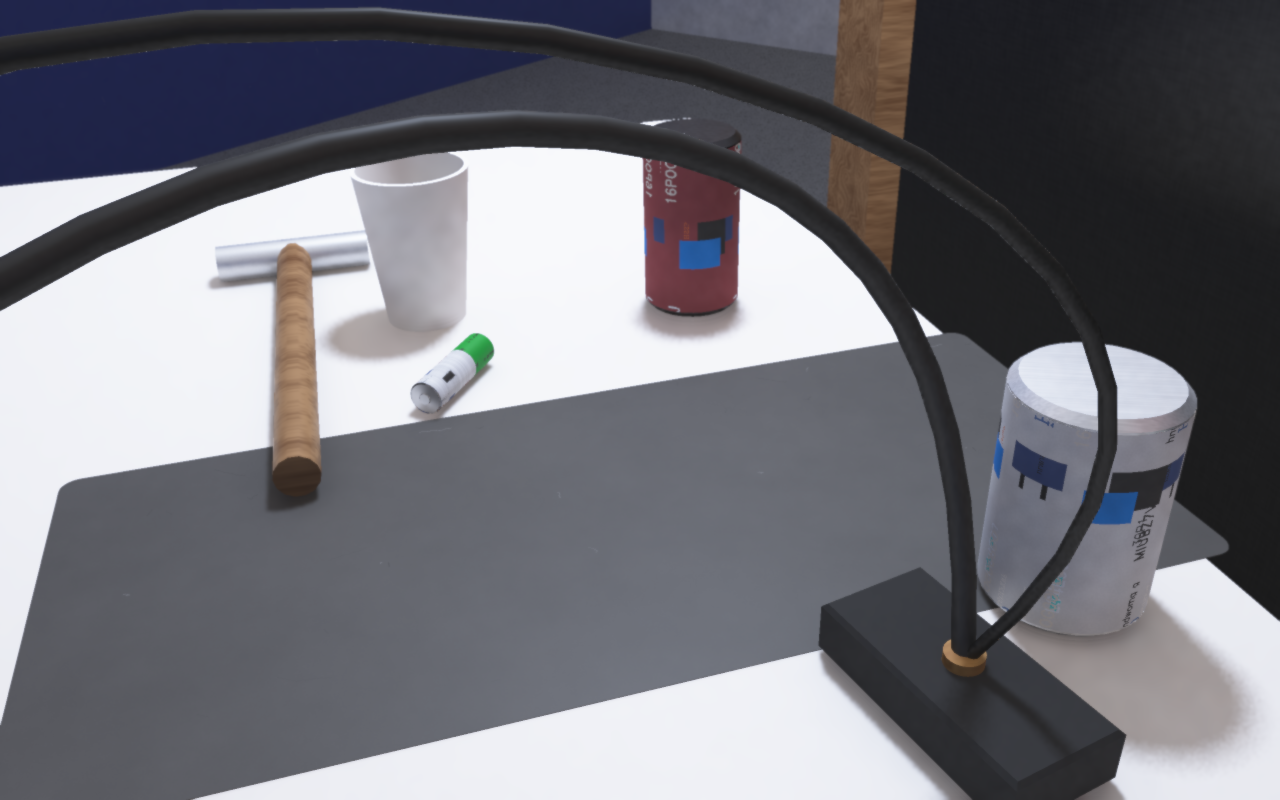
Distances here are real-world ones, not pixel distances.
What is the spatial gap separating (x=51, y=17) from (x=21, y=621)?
9.431 feet

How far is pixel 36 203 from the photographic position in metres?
1.021

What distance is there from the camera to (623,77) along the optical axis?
13.279ft

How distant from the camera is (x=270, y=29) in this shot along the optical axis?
0.636ft

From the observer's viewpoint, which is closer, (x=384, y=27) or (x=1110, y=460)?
(x=384, y=27)

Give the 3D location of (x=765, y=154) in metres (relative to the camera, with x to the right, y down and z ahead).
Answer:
(0.358, -0.700, 3.237)

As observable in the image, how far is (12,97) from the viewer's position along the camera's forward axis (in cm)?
287.6

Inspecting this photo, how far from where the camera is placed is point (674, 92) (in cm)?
385.3

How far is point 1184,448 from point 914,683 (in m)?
0.147

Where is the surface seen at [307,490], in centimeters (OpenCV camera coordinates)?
(-17.6, 4.8, 60.1)

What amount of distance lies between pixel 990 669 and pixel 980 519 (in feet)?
0.465

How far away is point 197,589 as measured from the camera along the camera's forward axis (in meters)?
0.536

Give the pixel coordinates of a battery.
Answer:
[452,373]

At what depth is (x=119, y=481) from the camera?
2.031 ft

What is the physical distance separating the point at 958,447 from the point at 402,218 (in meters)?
0.423

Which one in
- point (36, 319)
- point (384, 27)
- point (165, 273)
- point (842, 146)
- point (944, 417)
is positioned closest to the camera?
point (384, 27)

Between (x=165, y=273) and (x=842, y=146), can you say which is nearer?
(x=165, y=273)

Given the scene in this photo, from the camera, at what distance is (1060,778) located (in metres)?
0.404
